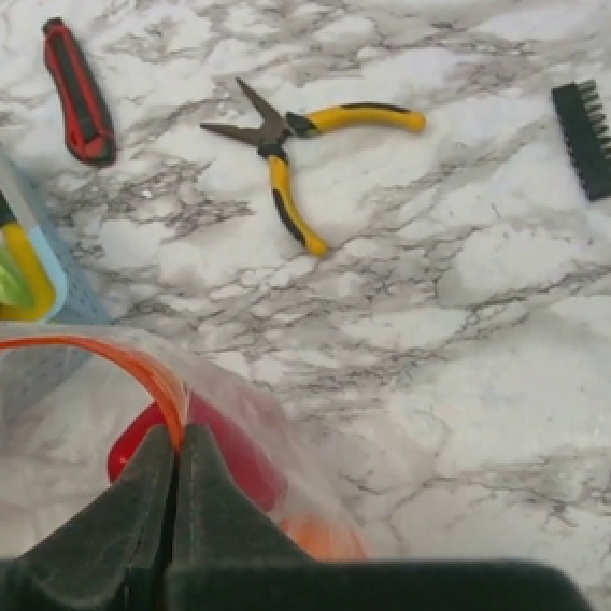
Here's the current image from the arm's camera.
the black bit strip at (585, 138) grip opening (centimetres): 2.8
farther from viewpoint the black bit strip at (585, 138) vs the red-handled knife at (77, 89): red-handled knife
